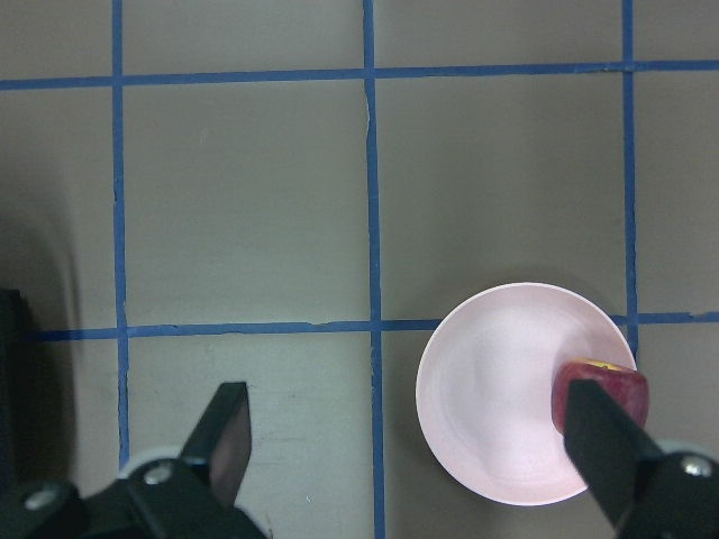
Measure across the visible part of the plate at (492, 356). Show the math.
Physical span ≈ 19.4 cm
Edges: (475, 491), (559, 288)
Span in pixels = √((559 − 475)² + (491 − 288)²) = 220 px
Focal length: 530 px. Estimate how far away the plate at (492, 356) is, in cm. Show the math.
Distance = focal length × physical span ÷ span in pixels = 530 × 19.4 ÷ 220 = 46.7 cm
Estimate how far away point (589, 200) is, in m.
0.488
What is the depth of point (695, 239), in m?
0.487
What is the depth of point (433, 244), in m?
0.489
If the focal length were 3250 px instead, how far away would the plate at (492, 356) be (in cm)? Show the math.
Distance = focal length × physical span ÷ span in pixels = 3250 × 19.4 ÷ 220 = 286.6 cm
